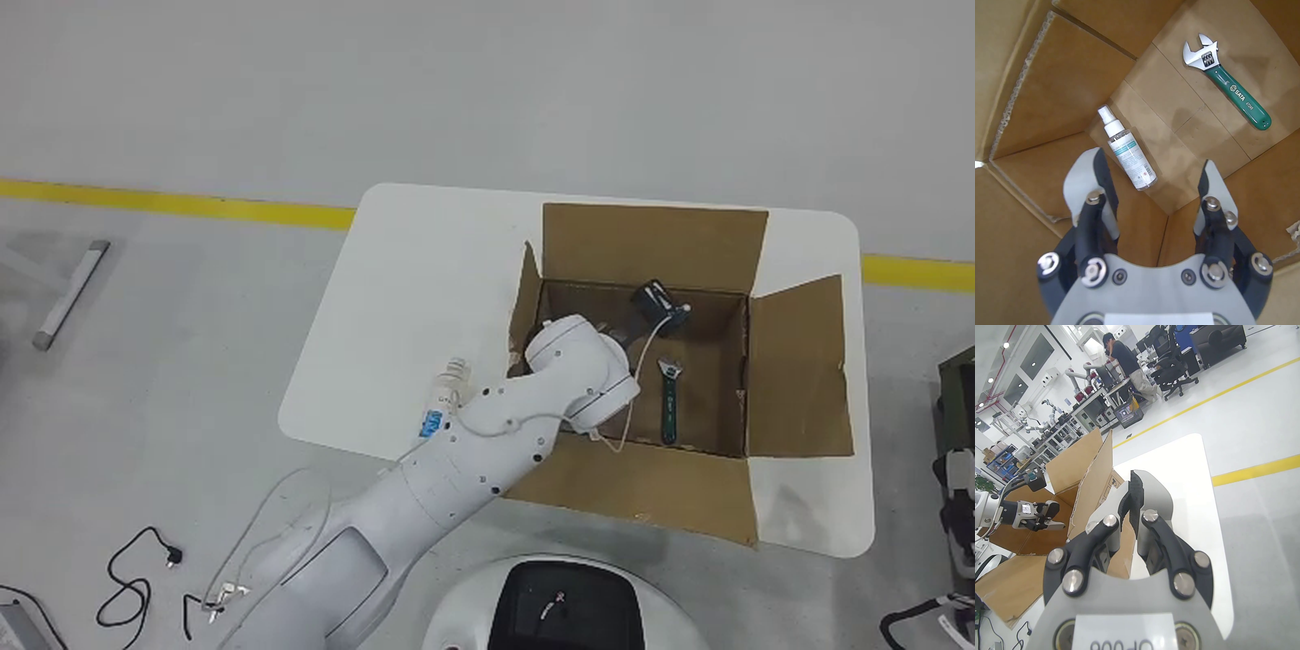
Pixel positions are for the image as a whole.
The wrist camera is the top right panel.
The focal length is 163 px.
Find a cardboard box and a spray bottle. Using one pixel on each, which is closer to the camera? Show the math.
Cardboard box: at (1013, 66), depth ≈ 10.4 cm
Spray bottle: at (1126, 151), depth ≈ 24.2 cm
Comparison: 10.4 < 24.2
Closer: cardboard box
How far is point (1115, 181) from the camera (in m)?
0.266
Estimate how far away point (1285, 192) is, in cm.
15.1
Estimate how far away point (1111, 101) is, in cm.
25.5
